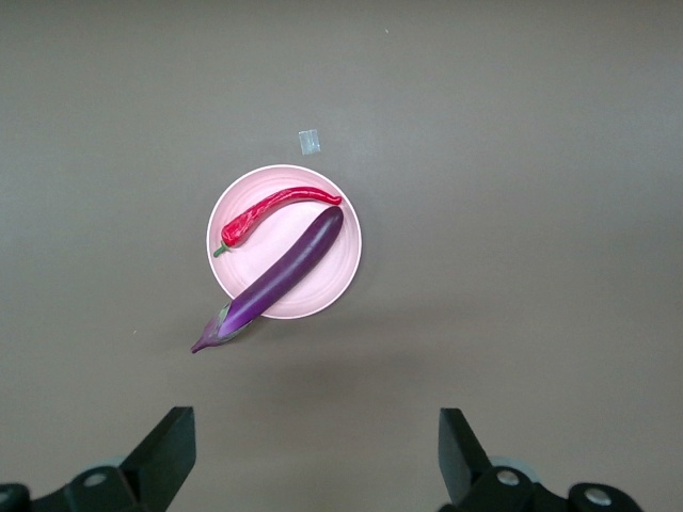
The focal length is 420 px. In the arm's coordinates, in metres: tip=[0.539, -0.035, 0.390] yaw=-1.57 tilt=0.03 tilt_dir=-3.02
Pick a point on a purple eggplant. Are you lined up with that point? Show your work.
Purple eggplant: at (304, 255)
Where the gripper would land: (336, 273)
Gap right in the picture ≈ -0.038 m
Gap up in the picture ≈ 0.028 m
Picture right, in the arm's axes = (cos(yaw), sin(yaw)) = (cos(-1.57), sin(-1.57)) = (0.001, -1.000)
Picture up, in the arm's axes = (-sin(yaw), cos(yaw)) = (1.000, 0.001)
Move = gap right × picture right + gap up × picture up = -0.038 × (0.001, -1.000) + 0.028 × (1.000, 0.001) = (0.028, 0.038) m
Goal = tip + move = (0.539, -0.035) + (0.028, 0.038) = (0.567, 0.003) m
Length of the move = √(0.028² + 0.038²) = 0.047 m
Lined up (within 0.02 m)? 0.047 ≥ 0.02, so no
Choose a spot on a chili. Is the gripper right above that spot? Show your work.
Chili: at (236, 232)
Where the gripper would land: (336, 273)
Gap right in the picture ≈ -0.126 m
Gap up in the picture ≈ 0.058 m
Picture right, in the arm's axes = (cos(yaw), sin(yaw)) = (cos(-1.57), sin(-1.57)) = (0.001, -1.000)
Picture up, in the arm's axes = (-sin(yaw), cos(yaw)) = (1.000, 0.001)
Move = gap right × picture right + gap up × picture up = -0.126 × (0.001, -1.000) + 0.058 × (1.000, 0.001) = (0.058, 0.126) m
Goal = tip + move = (0.539, -0.035) + (0.058, 0.126) = (0.597, 0.091) m
Length of the move = √(0.058² + 0.126²) = 0.139 m
Lined up (within 0.02 m)? 0.139 ≥ 0.02, so no
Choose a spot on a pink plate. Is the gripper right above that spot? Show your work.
Pink plate: at (238, 267)
Where the gripper would land: (336, 273)
Gap right in the picture ≈ -0.130 m
Gap up in the picture ≈ 0.010 m
Picture right, in the arm's axes = (cos(yaw), sin(yaw)) = (cos(-1.57), sin(-1.57)) = (0.001, -1.000)
Picture up, in the arm's axes = (-sin(yaw), cos(yaw)) = (1.000, 0.001)
Move = gap right × picture right + gap up × picture up = -0.130 × (0.001, -1.000) + 0.010 × (1.000, 0.001) = (0.010, 0.130) m
Goal = tip + move = (0.539, -0.035) + (0.010, 0.130) = (0.549, 0.095) m
Length of the move = √(0.010² + 0.130²) = 0.130 m
Lined up (within 0.02 m)? 0.130 ≥ 0.02, so no
